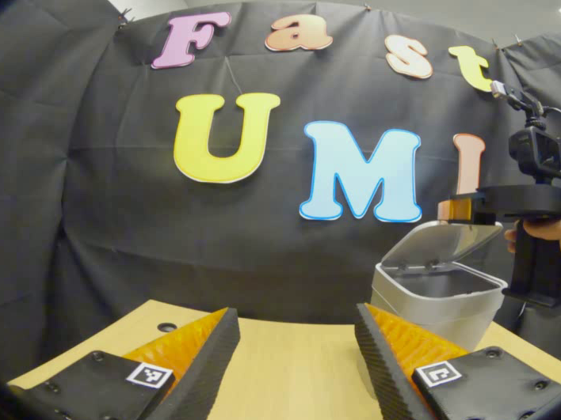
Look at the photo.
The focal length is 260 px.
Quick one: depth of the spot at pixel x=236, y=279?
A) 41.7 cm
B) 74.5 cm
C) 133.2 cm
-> B
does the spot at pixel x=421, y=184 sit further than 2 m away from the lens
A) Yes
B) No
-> B
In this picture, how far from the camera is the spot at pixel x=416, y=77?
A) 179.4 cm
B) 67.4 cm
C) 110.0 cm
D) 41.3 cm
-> B
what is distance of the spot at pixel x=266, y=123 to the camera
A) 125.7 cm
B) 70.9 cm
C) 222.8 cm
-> B
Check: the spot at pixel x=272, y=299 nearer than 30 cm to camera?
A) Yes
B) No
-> B
